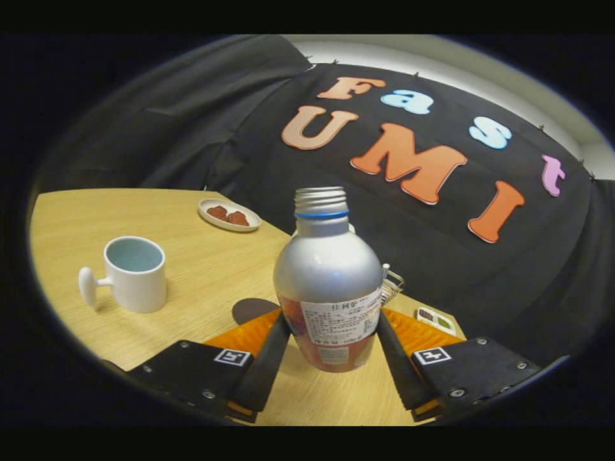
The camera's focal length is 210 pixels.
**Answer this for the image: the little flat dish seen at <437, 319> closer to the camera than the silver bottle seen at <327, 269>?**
no

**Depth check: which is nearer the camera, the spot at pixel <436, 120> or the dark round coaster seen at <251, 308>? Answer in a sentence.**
Looking at the spot at pixel <436, 120> and the dark round coaster seen at <251, 308>, what sits nearer the lens is the dark round coaster seen at <251, 308>.

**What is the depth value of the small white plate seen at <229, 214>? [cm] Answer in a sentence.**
From the lens, the small white plate seen at <229, 214> is about 62.0 centimeters away.

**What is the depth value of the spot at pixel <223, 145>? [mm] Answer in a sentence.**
The spot at pixel <223, 145> lies at roughly 856 millimeters from the camera.

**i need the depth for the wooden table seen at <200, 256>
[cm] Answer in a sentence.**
The depth of the wooden table seen at <200, 256> is 38.1 centimeters.

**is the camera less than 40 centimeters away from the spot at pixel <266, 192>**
no

